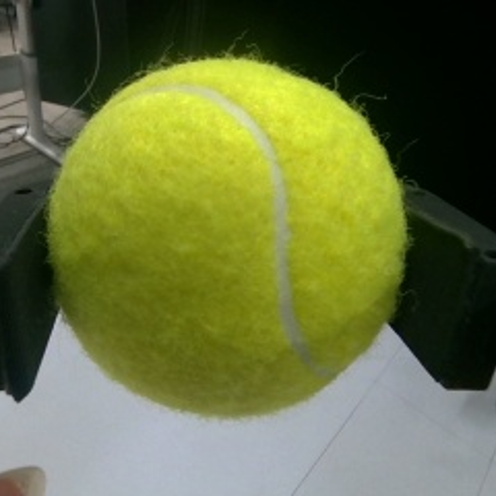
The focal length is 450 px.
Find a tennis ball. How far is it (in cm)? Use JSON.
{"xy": [226, 215], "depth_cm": 7.2}
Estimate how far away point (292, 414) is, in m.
0.34
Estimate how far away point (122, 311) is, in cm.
8.1
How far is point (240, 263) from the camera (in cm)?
7.3
